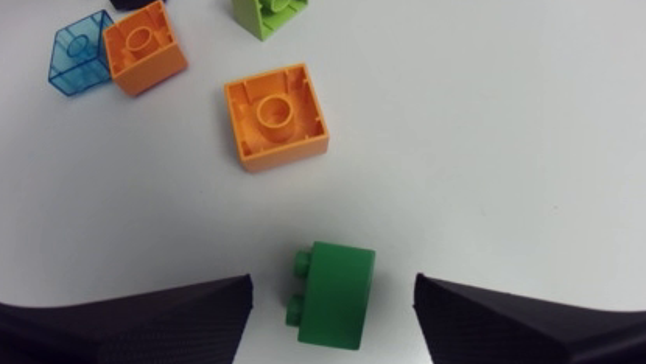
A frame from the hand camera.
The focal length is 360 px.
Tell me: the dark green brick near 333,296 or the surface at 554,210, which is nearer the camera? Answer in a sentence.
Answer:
That would be the dark green brick near 333,296.
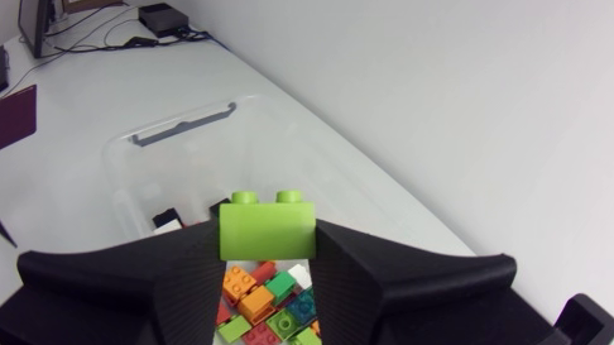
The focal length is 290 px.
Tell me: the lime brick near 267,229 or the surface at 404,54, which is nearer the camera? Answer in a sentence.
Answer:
That would be the lime brick near 267,229.
